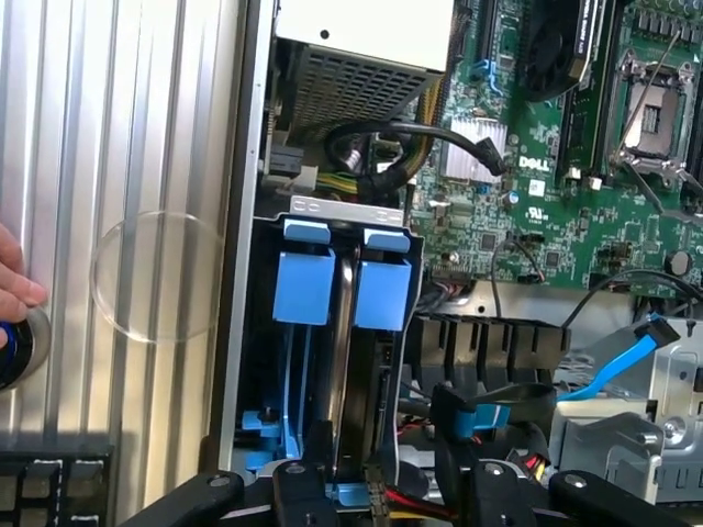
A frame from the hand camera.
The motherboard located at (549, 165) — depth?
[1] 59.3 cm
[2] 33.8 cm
[2]

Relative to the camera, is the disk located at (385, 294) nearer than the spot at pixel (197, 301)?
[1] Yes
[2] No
[1]

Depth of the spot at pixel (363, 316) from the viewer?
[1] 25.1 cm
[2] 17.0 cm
[2]

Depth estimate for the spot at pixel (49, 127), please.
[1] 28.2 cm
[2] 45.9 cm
[1]

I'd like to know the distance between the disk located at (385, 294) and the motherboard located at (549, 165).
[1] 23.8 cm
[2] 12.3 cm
[1]

